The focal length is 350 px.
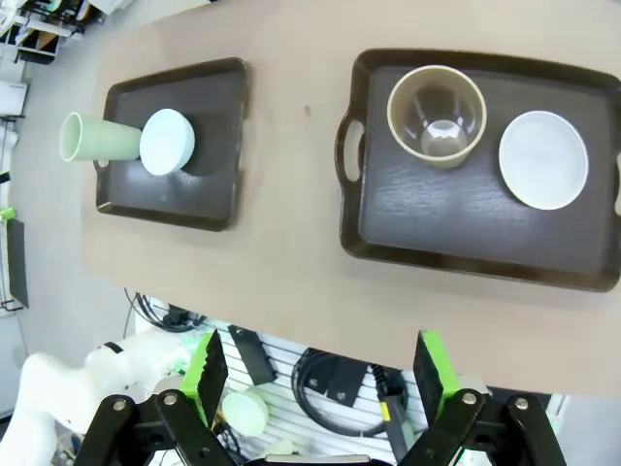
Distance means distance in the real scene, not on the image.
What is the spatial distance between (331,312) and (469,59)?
1.326 ft

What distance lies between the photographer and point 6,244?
2835 millimetres

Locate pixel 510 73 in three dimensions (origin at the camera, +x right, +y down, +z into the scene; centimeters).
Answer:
(26.2, -21.9, 37.7)

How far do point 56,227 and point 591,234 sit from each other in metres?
3.06

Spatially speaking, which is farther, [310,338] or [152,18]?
[152,18]

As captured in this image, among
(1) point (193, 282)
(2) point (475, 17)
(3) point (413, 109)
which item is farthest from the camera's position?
(1) point (193, 282)

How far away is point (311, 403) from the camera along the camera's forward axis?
709 millimetres

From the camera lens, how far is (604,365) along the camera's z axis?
1.174 feet

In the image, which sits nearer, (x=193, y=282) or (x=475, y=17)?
(x=475, y=17)

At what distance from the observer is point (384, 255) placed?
459 millimetres

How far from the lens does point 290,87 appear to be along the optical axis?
1.656 ft

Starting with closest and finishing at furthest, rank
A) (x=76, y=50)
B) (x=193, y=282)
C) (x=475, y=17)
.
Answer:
(x=475, y=17)
(x=193, y=282)
(x=76, y=50)

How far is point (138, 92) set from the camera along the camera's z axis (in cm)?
63.1

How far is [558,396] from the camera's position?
506mm

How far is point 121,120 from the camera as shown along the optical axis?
0.66 m

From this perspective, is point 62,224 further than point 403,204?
Yes

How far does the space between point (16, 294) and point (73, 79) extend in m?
2.37

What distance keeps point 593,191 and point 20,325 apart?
4.53m

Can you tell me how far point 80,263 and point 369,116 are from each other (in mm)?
2452

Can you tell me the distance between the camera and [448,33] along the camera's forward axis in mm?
404

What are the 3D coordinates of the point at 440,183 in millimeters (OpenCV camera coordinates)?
(166, -74, 433)

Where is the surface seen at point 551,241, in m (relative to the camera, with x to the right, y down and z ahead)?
(0.308, 0.002, 0.382)

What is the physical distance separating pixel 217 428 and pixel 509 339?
685 millimetres
